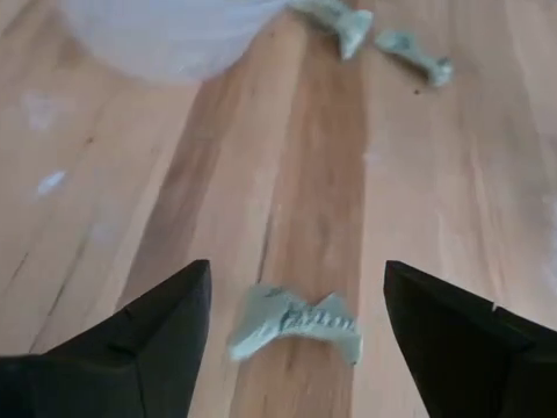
Query: From the viewpoint of this shot, is the spot at pixel column 21, row 129 under 6.9cm away? Write 1 for yes and 0 for no.
Result: 0
Query: Quick one: depth of the spot at pixel column 214, row 31 in centimetres?
Result: Roughly 14.8cm
Query: How much more remote from the camera is the spot at pixel column 434, row 108 than the spot at pixel column 388, row 207 in centimetres?
Result: Roughly 5.0cm
Query: Let me know the depth of the spot at pixel column 463, row 264. I need it in centimetres.
Result: Roughly 18.5cm
Query: Find the depth of the spot at pixel column 374, row 275. I need it in centimetres.
Result: Roughly 16.2cm
